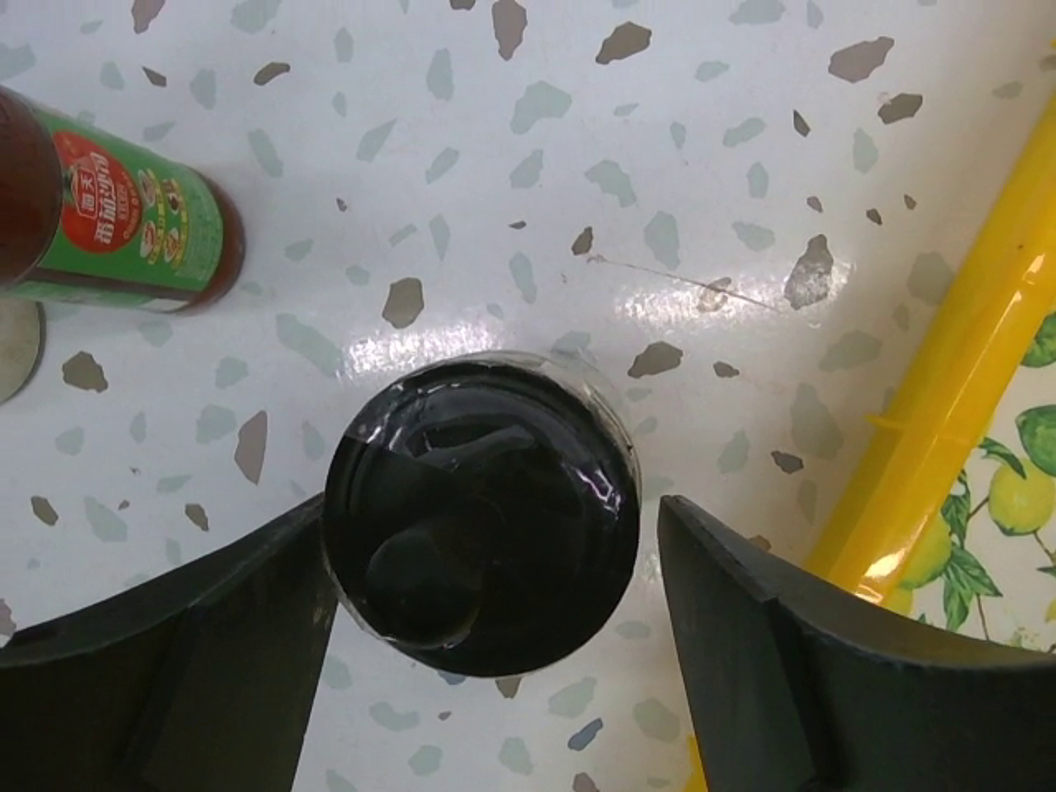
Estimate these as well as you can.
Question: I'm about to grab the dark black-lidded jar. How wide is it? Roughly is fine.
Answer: The dark black-lidded jar is roughly 59 mm across.

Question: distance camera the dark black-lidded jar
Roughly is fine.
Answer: Looking through the camera, the dark black-lidded jar is about 114 mm away.

